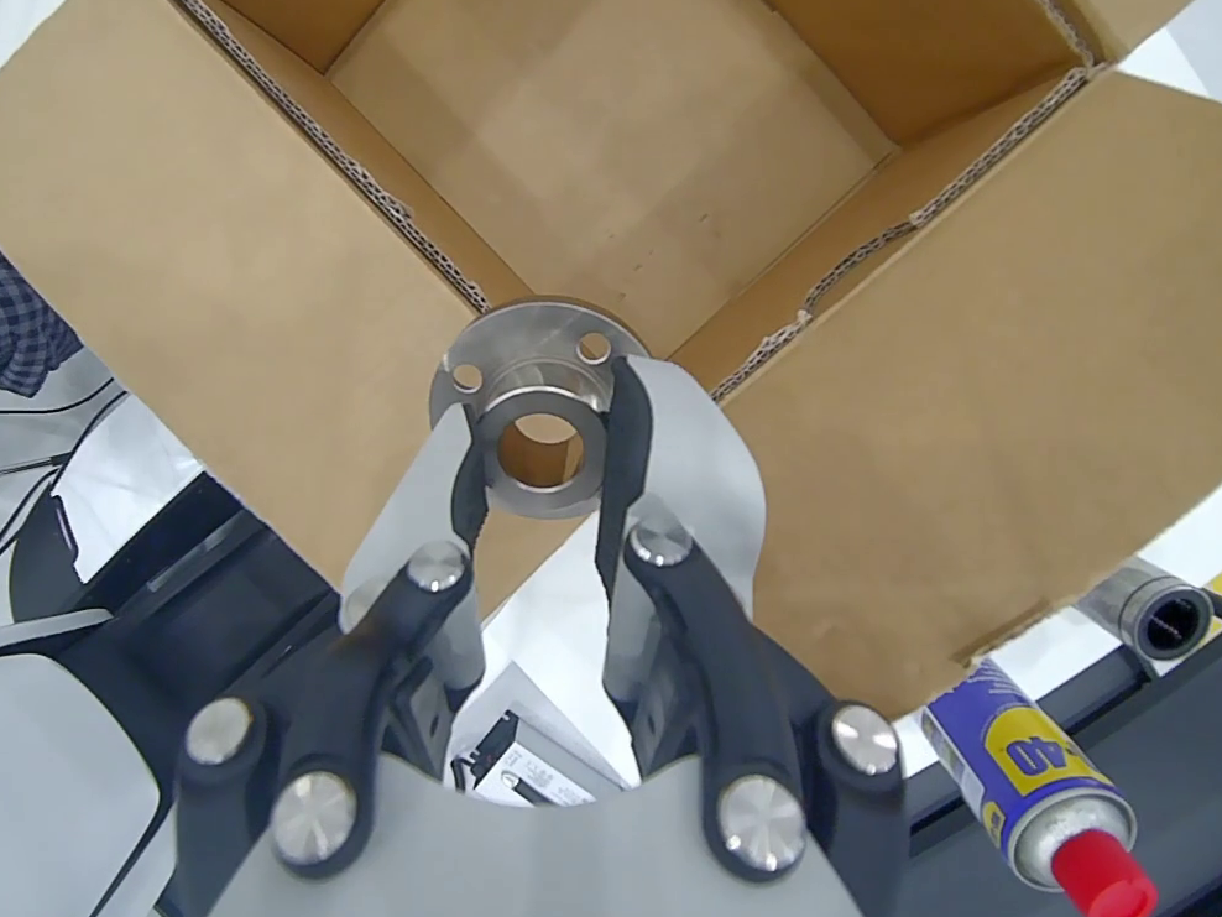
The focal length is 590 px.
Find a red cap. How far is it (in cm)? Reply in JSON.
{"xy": [1102, 878], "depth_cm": 23.6}
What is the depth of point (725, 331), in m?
0.321
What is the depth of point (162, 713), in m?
0.652
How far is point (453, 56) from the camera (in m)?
0.363
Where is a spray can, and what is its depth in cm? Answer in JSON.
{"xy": [1063, 828], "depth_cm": 25.9}
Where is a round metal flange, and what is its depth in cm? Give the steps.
Pixel: (529, 369)
Edge pixels: (493, 503), (563, 301)
Size in pixels = √((563 - 493)² + (503 - 301)²) = 214 px
Real size ≈ 4.9 cm
Distance from the camera = focal length · real size / size in pixels = 590 · 4.9 / 214 = 13.5 cm
